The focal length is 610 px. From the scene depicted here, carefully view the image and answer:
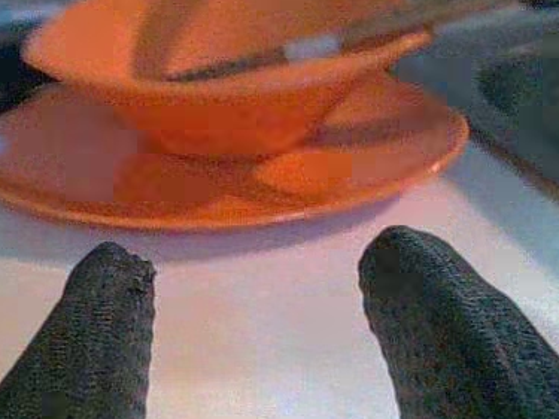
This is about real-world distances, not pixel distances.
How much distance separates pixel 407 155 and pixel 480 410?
21.7 cm

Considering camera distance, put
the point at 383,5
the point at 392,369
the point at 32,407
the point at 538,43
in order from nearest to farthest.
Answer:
the point at 32,407
the point at 392,369
the point at 383,5
the point at 538,43

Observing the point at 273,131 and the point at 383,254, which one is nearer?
the point at 383,254

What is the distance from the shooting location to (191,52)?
0.345 m

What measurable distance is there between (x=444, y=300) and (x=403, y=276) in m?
0.011

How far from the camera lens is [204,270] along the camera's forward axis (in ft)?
0.719

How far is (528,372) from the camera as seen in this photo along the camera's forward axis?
0.224 feet

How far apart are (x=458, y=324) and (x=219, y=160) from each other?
21.7 centimetres

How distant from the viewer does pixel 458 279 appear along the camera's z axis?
8.3 cm

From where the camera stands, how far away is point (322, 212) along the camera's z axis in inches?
9.22

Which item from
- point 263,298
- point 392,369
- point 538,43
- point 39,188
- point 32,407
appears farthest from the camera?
point 538,43

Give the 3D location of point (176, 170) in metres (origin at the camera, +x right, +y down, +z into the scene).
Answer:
(-0.048, -0.018, 0.276)

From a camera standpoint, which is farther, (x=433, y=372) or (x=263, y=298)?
(x=263, y=298)

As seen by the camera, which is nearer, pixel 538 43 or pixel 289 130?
pixel 289 130

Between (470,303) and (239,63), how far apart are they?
23.7 centimetres

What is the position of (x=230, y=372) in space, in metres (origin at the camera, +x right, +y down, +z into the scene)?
(-0.015, 0.048, 0.178)

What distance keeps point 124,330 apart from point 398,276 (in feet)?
0.134

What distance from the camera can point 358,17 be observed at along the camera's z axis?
1.086 feet

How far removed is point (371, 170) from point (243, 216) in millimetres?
69

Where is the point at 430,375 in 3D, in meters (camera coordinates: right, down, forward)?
(0.019, 0.022, 0.080)

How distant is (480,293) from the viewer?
0.264 feet

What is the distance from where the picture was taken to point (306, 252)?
0.229m

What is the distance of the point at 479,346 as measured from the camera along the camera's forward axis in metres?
0.072
